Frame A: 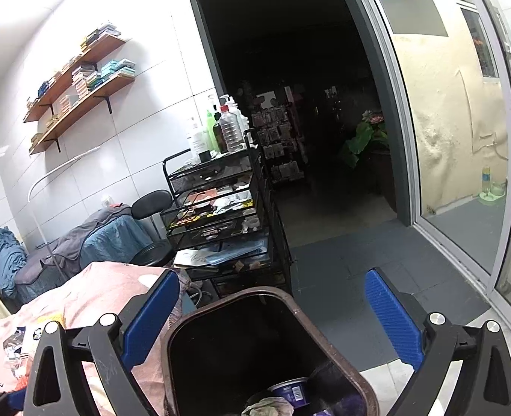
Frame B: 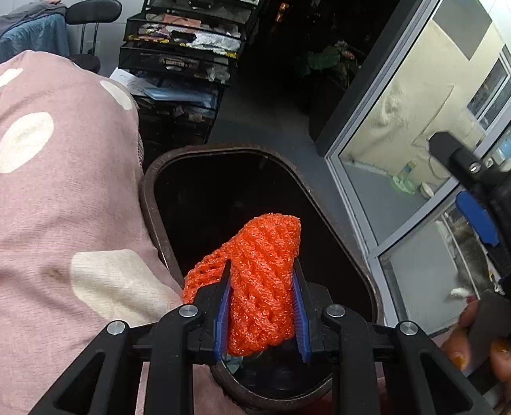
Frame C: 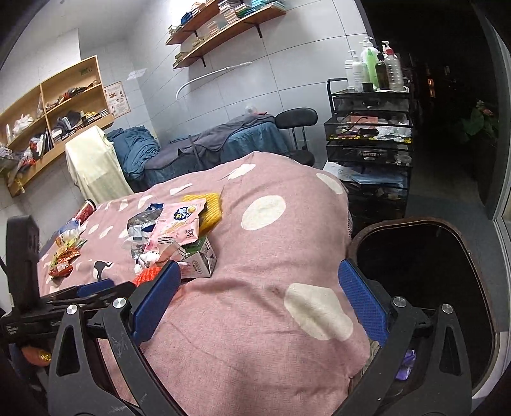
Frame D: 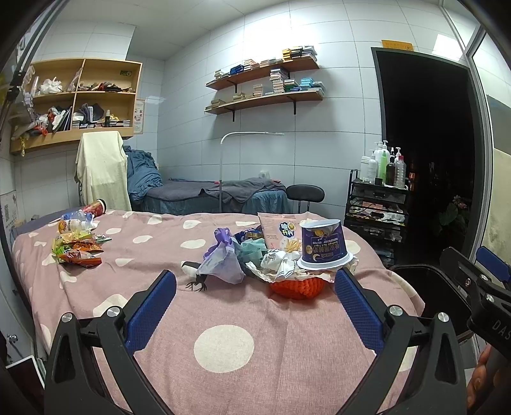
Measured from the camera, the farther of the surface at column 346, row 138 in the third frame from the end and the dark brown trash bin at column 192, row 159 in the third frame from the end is the surface at column 346, row 138 in the third frame from the end.
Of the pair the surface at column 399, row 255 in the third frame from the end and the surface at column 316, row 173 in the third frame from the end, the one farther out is the surface at column 316, row 173 in the third frame from the end.
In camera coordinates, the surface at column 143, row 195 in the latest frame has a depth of 1.72 meters.
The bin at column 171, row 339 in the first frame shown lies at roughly 0.29 meters from the camera.
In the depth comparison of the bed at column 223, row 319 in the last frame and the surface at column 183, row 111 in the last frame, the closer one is the bed at column 223, row 319 in the last frame.
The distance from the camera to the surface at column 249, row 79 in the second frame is 2.27 meters.
